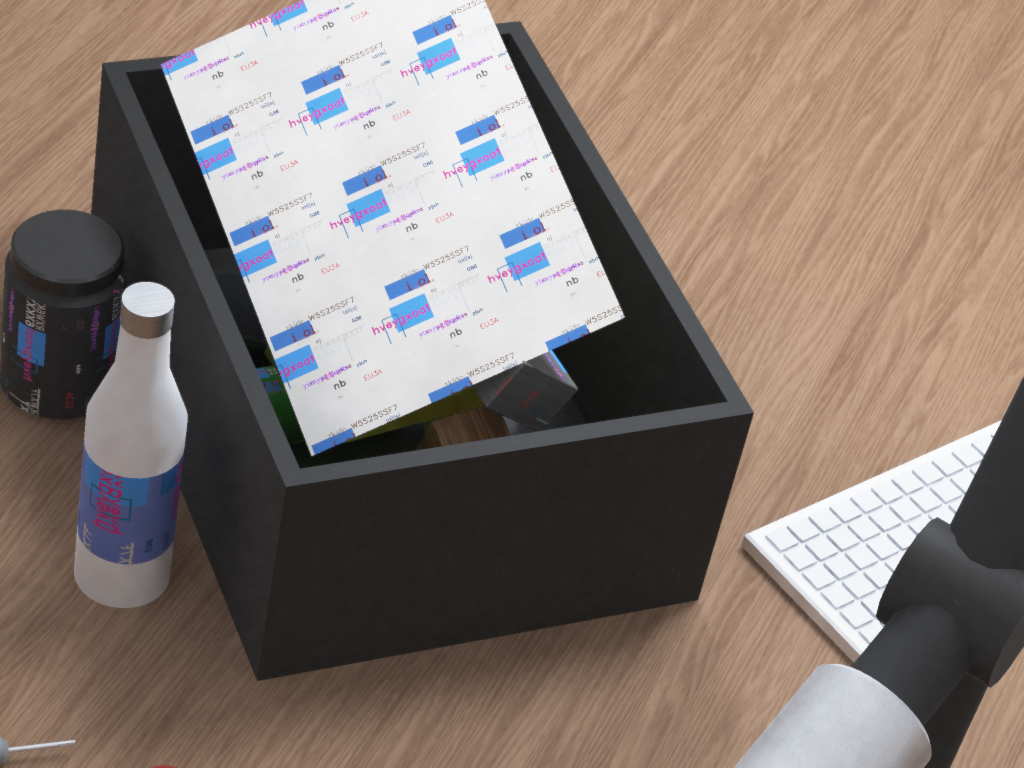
spatial distance the bottle at pixel 132,460 to the jar at pixel 60,311: 0.5 feet
the bottle at pixel 132,460 range from camera: 5.6 feet
camera depth of pixel 50,607: 5.8 feet
range to pixel 477,712: 5.8 feet
